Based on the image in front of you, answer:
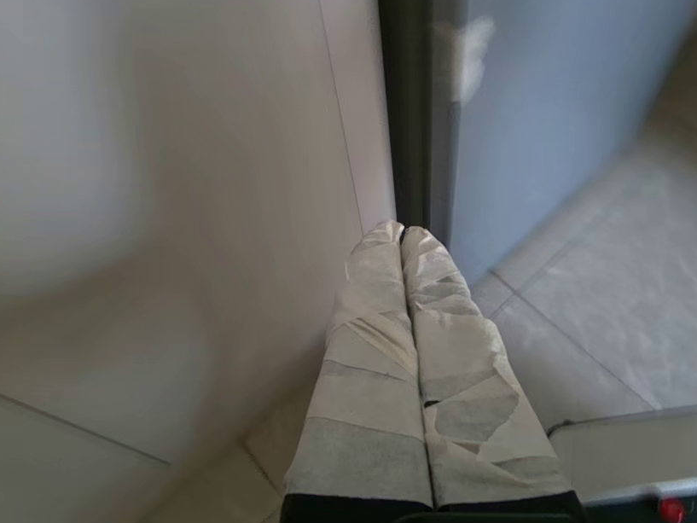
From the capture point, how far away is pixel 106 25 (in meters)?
0.376

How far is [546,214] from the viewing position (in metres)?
1.130

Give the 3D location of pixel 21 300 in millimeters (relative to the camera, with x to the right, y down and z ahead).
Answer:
(-273, 33, 464)

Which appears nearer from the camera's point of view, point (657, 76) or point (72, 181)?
point (72, 181)

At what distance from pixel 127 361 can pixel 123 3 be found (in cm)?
38.6

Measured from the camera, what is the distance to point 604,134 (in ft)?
3.425

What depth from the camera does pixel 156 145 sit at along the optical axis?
464 mm

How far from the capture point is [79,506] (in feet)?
2.503

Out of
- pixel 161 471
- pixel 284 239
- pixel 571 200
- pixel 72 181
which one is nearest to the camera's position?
pixel 72 181

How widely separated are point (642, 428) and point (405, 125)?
1.725ft

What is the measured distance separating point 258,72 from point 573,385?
82.0cm

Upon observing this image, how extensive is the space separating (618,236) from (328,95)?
2.669 feet

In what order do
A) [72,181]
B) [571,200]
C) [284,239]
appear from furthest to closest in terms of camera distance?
[571,200] > [284,239] > [72,181]

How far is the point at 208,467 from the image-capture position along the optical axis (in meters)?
1.012

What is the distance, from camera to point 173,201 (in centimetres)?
51.8

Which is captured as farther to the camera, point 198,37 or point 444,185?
point 444,185

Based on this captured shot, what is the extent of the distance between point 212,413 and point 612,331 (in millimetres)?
747

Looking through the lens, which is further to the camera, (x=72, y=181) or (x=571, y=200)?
(x=571, y=200)

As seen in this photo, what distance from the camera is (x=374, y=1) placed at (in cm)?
54.3

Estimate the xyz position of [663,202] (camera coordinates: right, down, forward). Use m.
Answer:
(0.661, -0.124, 1.172)

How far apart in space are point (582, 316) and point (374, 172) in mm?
580

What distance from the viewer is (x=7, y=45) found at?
341mm

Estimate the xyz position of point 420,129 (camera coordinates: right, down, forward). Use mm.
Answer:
(85, -160, 679)
